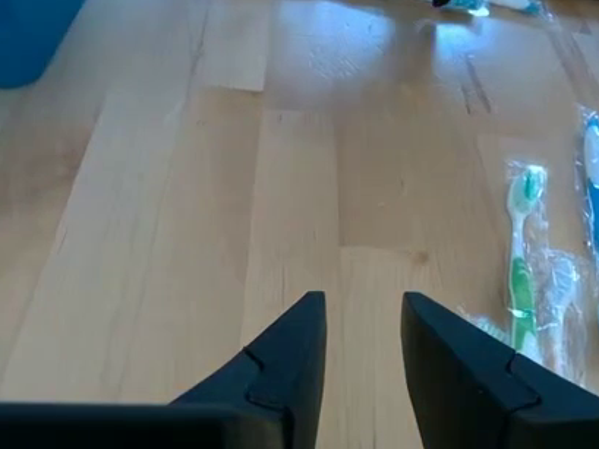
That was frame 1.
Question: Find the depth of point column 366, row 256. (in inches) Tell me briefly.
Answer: Depth: 9.6 inches.

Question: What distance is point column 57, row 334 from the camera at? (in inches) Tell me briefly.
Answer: 8.0 inches.

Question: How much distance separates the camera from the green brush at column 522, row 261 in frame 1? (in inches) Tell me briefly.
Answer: Approximately 9.6 inches.

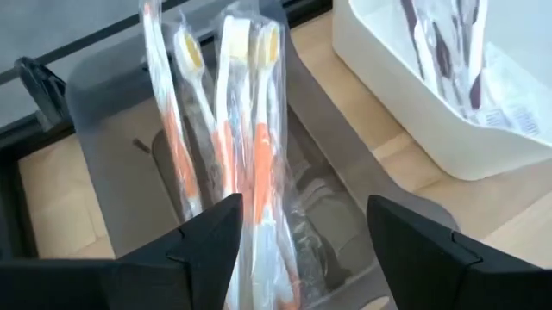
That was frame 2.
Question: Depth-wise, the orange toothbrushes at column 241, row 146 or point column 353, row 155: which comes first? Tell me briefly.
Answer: The orange toothbrushes at column 241, row 146 is closest.

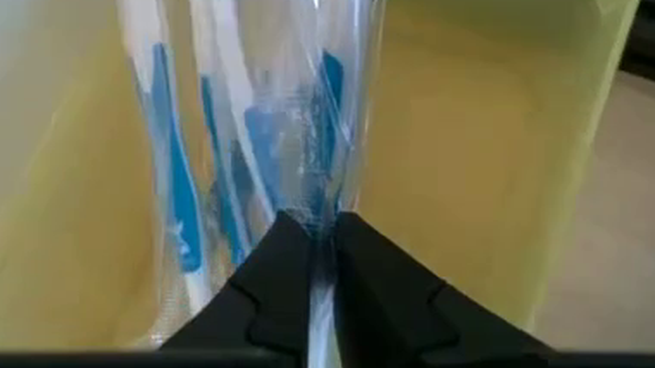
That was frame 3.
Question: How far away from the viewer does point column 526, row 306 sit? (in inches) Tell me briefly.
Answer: I'd estimate 6.9 inches.

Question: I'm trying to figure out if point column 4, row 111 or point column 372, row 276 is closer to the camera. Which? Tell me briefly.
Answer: Point column 372, row 276 is nearer the lens.

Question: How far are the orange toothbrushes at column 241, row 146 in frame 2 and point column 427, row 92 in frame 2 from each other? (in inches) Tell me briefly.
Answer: approx 4.9 inches

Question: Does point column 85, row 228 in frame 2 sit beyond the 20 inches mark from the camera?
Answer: no

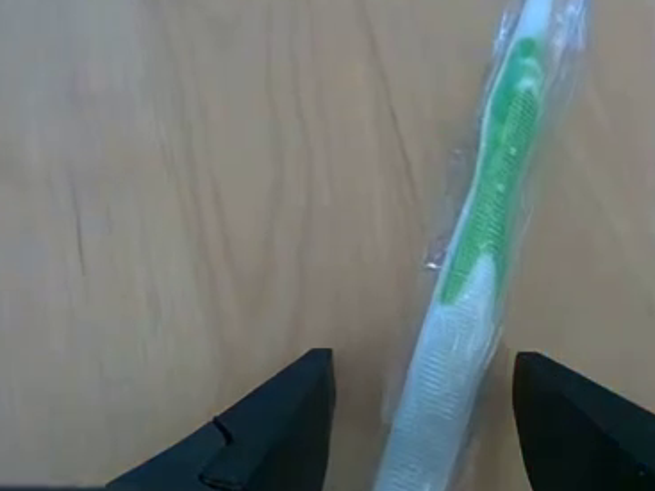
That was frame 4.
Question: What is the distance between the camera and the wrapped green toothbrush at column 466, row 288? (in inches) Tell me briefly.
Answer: That's 4.4 inches.

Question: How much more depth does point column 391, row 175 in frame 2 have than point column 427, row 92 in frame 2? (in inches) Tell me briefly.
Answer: Something like 1.4 inches.

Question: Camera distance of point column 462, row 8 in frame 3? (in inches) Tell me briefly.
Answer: It's about 7.6 inches away.

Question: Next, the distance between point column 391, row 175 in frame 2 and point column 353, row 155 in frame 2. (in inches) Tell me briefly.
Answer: My estimate is 1.3 inches.

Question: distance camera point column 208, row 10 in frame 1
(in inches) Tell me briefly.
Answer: I'd estimate 14.0 inches.

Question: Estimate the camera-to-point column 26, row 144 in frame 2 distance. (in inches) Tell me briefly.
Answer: Roughly 8.9 inches from the viewpoint.

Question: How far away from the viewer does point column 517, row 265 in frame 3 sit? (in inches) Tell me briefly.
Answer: 7.1 inches.

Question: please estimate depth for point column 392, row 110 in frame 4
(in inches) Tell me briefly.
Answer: It's roughly 4.7 inches from the lens.

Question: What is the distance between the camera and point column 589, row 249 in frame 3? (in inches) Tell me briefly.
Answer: Somewhere near 7.0 inches.

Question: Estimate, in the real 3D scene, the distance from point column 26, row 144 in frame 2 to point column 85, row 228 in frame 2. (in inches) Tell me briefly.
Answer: Straight line: 3.6 inches.

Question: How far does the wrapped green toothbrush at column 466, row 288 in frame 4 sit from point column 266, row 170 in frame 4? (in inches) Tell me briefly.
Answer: My estimate is 1.8 inches.

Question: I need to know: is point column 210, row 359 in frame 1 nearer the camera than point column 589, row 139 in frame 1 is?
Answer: yes

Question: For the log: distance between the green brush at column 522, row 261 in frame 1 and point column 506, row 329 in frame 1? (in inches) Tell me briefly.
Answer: roughly 1.6 inches

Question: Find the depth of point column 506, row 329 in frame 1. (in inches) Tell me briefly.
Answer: 8.8 inches.

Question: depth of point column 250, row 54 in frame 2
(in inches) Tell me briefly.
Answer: Looks like 6.7 inches.

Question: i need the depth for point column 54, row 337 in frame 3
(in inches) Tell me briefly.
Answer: That's 6.9 inches.

